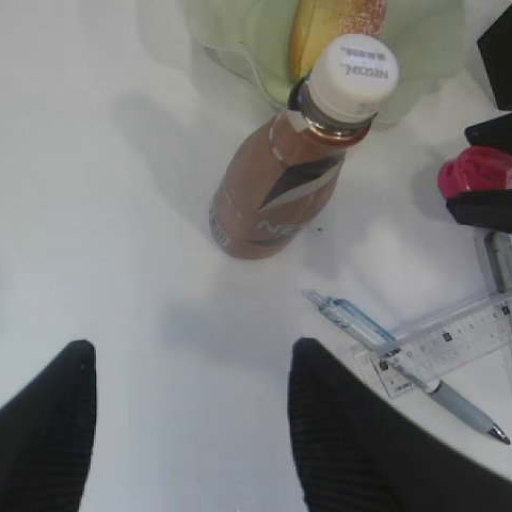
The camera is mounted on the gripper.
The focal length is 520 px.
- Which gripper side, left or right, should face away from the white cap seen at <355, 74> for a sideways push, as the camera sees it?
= left
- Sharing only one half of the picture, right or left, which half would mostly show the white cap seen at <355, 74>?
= right
